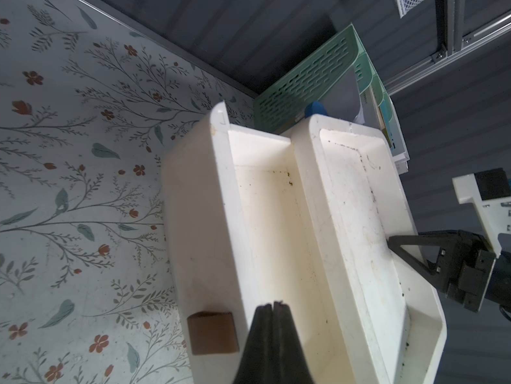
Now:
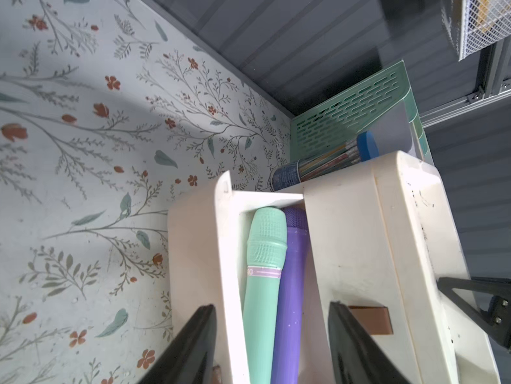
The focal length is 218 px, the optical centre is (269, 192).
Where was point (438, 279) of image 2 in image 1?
[388, 239]
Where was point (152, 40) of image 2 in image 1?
[78, 29]
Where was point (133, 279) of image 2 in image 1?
[77, 271]
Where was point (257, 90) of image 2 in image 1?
[211, 72]
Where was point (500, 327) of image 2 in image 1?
[440, 275]
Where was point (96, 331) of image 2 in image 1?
[39, 322]
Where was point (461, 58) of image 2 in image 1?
[402, 14]
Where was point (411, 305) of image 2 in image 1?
[326, 261]
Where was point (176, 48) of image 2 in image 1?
[108, 36]
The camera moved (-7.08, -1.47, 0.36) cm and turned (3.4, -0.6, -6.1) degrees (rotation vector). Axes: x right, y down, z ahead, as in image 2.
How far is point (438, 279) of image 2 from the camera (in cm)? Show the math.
Match in image 1: (388, 239)
Lens distortion: small, but non-square pixels can throw off triangulation
Depth by eye ≈ 31.3 cm
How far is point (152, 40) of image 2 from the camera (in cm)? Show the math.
Match in image 1: (78, 29)
Lens distortion: small, but non-square pixels can throw off triangulation
Depth by eye ≈ 31.7 cm
